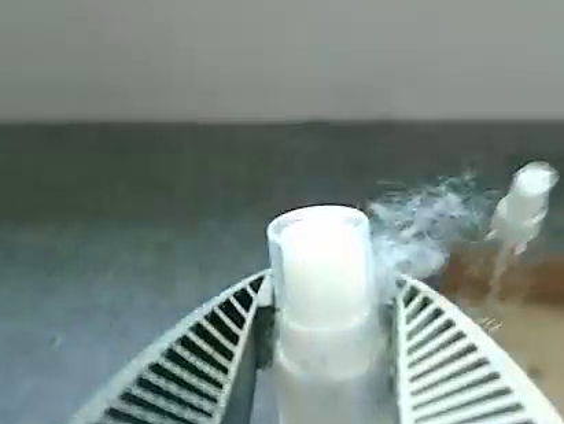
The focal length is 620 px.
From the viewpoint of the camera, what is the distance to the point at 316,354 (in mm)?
122

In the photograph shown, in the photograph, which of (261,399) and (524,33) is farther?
(524,33)

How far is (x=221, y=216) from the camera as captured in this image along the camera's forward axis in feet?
1.621

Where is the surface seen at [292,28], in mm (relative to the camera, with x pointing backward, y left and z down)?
(-480, -9, -143)

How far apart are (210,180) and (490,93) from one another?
0.809 ft

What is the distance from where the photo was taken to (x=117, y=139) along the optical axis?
560 millimetres

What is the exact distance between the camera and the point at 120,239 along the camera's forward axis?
1.599 feet

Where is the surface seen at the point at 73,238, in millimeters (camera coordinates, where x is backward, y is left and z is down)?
(-492, 162, 20)

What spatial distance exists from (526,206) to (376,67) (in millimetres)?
227

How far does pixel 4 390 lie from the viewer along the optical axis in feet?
1.357

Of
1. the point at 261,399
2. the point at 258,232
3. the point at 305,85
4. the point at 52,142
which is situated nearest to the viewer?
the point at 261,399

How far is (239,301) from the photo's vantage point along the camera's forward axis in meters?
0.134

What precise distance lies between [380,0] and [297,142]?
142 millimetres

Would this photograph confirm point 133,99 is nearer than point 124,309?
No

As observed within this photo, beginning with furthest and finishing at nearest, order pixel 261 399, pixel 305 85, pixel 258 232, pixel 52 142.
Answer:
pixel 52 142 → pixel 305 85 → pixel 258 232 → pixel 261 399

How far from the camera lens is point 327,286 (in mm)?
119

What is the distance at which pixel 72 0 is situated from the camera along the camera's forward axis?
475 mm

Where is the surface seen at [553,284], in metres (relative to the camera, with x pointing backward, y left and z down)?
(-0.413, -0.183, 0.049)

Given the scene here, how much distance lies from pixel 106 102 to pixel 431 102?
0.283m

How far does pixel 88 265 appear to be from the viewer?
474 mm

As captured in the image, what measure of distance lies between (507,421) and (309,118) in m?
0.473

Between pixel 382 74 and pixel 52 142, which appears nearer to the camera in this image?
pixel 382 74

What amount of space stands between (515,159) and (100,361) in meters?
0.356
